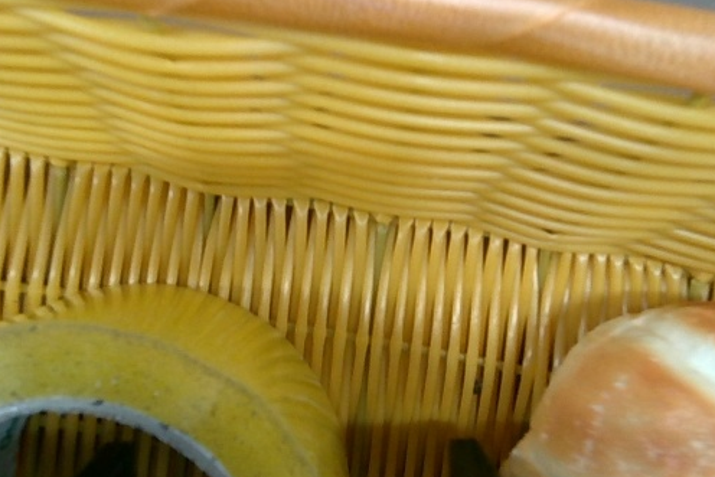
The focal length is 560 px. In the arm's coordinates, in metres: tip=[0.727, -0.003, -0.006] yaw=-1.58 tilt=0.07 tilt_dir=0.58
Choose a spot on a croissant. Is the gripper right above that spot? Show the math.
Croissant: at (659, 434)
Spot straight below the gripper: (293, 450)
Offset right in the image ≈ 0.080 m
Offset up in the image ≈ 0.024 m
Image right, in the arm's axes = (cos(yaw), sin(yaw)) = (cos(-1.58), sin(-1.58)) = (-0.009, -1.000)
Image up, in the arm's axes = (-sin(yaw), cos(yaw)) = (1.000, -0.009)
Move = offset right * image right + offset up * image up = 0.080 * (-0.009, -1.000) + 0.024 * (1.000, -0.009) = (0.023, -0.080) m
New position = tip + move = (0.727, -0.003) + (0.023, -0.080) = (0.750, -0.083) m
Distance to move = sqrt(0.023^2 + (-0.080)^2) = 0.083 m
Lined up (within 0.02 m)? 0.083 >= 0.02, so no
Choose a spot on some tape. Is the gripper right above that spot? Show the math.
Tape: at (154, 360)
Spot straight below the gripper: (293, 450)
Offset right in the image ≈ -0.020 m
Offset up in the image ≈ 0.042 m
Image right, in the arm's axes = (cos(yaw), sin(yaw)) = (cos(-1.58), sin(-1.58)) = (-0.009, -1.000)
Image up, in the arm's axes = (-sin(yaw), cos(yaw)) = (1.000, -0.009)
Move = offset right * image right + offset up * image up = -0.020 * (-0.009, -1.000) + 0.042 * (1.000, -0.009) = (0.042, 0.020) m
New position = tip + move = (0.727, -0.003) + (0.042, 0.020) = (0.769, 0.017) m
Distance to move = sqrt(0.042^2 + 0.020^2) = 0.047 m
Lined up (within 0.02 m)? 0.047 >= 0.02, so no
